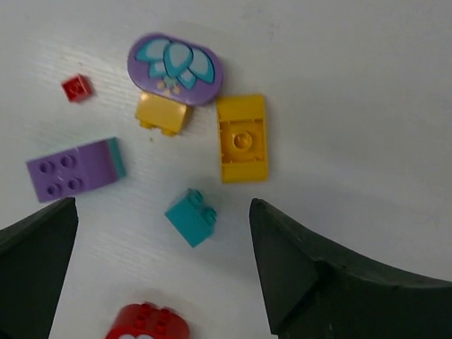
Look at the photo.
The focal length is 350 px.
From the jaws, how far left or right is the purple-teal brick near (x=87, y=168) (centimetres)? No need to be exact. Say it as you would aloud. -> left by five centimetres
what is distance of the purple-teal brick near (x=87, y=168) to the camera
In centimetres, please. No need to be exact. Say it as you would aloud. -> twenty-four centimetres
